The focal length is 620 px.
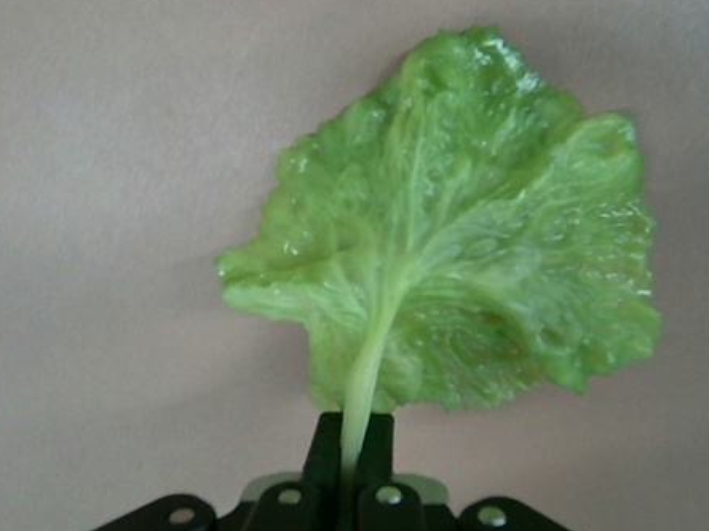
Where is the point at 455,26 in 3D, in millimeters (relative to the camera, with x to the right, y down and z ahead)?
(31, -73, 183)

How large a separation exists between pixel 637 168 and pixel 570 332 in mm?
52

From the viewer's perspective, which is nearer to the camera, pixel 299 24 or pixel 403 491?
pixel 403 491

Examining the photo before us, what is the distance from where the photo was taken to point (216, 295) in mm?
209

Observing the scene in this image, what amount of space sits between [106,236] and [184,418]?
2.67 inches

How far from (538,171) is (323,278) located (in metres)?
0.067

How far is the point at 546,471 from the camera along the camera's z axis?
0.711 feet

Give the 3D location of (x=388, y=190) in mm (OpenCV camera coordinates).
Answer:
(10, -21, 171)

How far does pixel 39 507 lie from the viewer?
0.234 meters

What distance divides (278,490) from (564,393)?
0.401ft

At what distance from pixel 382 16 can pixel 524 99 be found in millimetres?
50

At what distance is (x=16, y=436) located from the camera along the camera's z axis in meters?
0.228

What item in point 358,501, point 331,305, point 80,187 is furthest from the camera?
point 80,187

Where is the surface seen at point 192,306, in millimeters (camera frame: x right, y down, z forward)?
(-54, 14, 211)

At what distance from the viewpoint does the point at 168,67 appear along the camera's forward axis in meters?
0.193

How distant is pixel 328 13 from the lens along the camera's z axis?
7.30 inches

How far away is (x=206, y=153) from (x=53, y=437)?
0.382ft

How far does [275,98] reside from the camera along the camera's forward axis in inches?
7.58

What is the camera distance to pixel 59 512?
234 millimetres

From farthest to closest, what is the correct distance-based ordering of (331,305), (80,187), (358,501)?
(80,187), (331,305), (358,501)

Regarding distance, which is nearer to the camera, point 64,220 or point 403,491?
point 403,491

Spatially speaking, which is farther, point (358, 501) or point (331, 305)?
point (331, 305)

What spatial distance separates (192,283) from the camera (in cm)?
20.9
